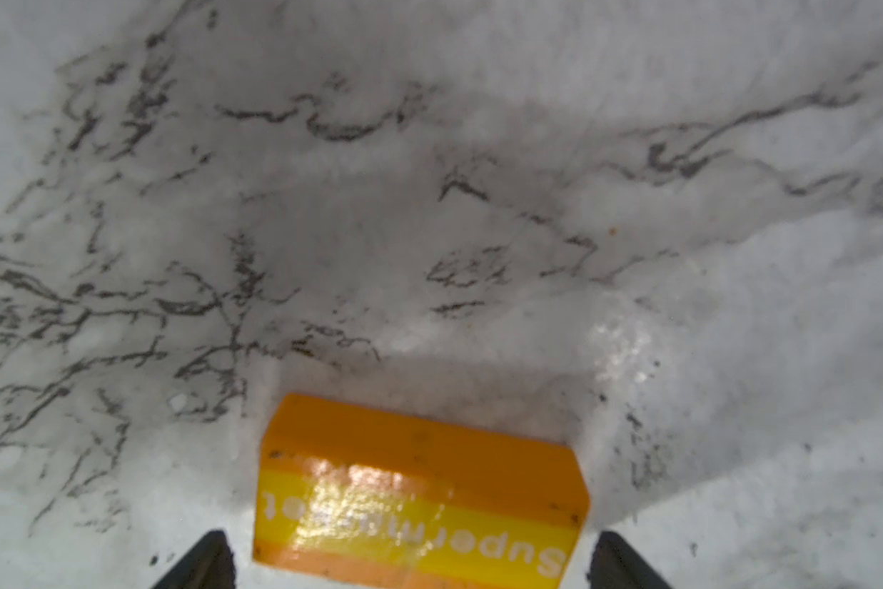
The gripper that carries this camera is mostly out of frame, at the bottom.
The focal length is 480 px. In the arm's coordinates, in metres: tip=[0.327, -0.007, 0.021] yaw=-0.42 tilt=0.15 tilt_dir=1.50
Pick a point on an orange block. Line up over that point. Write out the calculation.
Orange block: pixel (420, 507)
Spot straight below the gripper: (410, 561)
Error right in the image: about 0.002 m
Error up in the image: about 0.017 m
Image right, in the arm's axes = (cos(yaw), sin(yaw)) = (cos(-0.42), sin(-0.42)) = (0.913, -0.408)
Image up, in the arm's axes = (-sin(yaw), cos(yaw)) = (0.408, 0.913)
Move = error right * image right + error up * image up = 0.002 * (0.913, -0.408) + 0.017 * (0.408, 0.913) = (0.009, 0.015) m
New position = tip + move = (0.327, -0.007) + (0.009, 0.015) = (0.336, 0.008) m
Length of the move = sqrt(0.009^2 + 0.015^2) = 0.017 m
Lined up already (within 0.02 m)? 0.017 < 0.02, so yes
